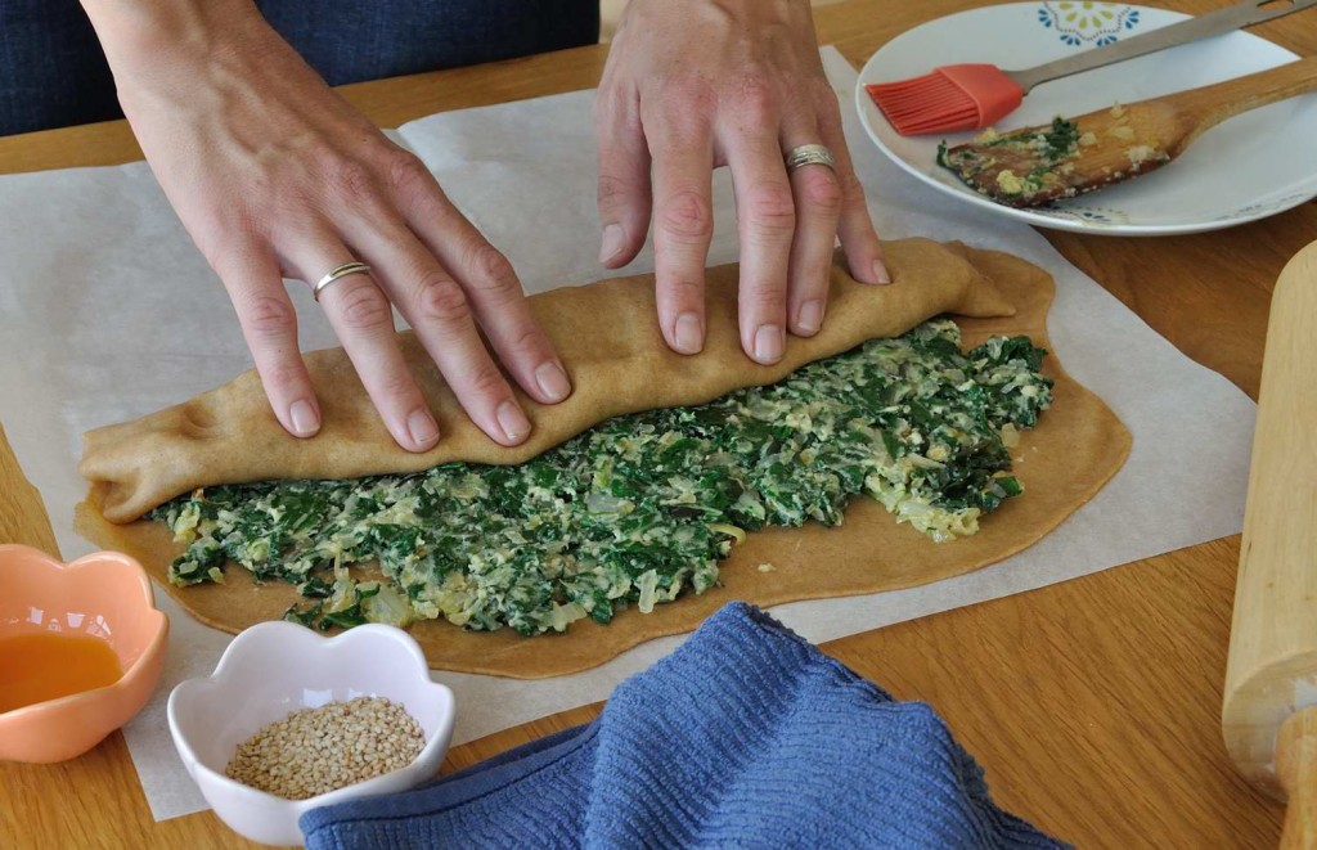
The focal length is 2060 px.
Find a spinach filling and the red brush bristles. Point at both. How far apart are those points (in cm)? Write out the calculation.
Spinach filling: pixel (638, 491), depth ~ 63.1 cm
Red brush bristles: pixel (947, 99), depth ~ 80.2 cm
Gap across the image ~ 18.9 cm
Depth gap = 80.2 - 63.1 = 17.1 cm
Straight-line distance = sqrt(gap across the image**2 + depth gap**2) = sqrt(18.9**2 + 17.1**2) = 25.5 cm
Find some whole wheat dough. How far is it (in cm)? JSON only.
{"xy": [615, 390], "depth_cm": 65.2}
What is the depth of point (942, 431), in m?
0.655
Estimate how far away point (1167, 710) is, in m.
0.579
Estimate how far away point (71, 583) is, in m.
0.568
